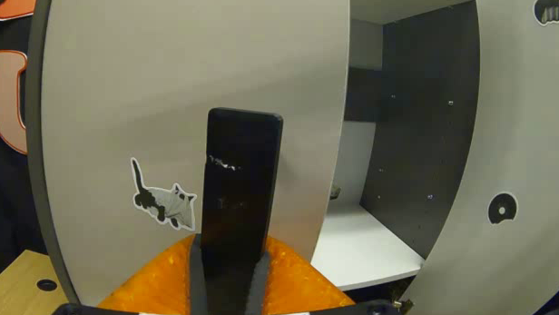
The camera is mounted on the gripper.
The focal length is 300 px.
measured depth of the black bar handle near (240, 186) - 11.7cm
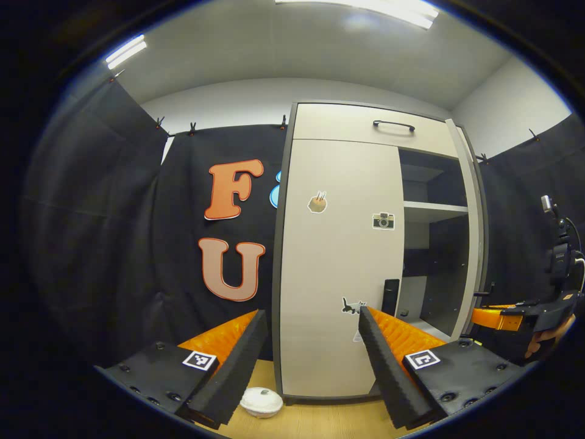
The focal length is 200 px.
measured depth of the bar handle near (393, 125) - 41.1cm
